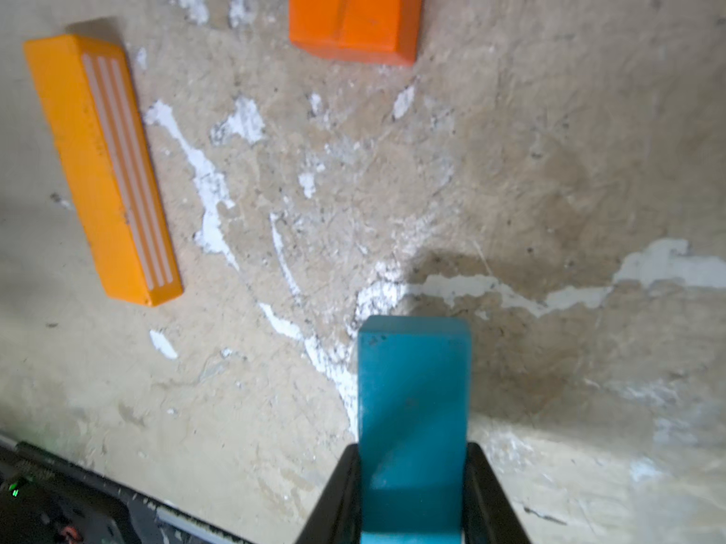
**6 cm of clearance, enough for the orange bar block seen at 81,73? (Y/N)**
Y

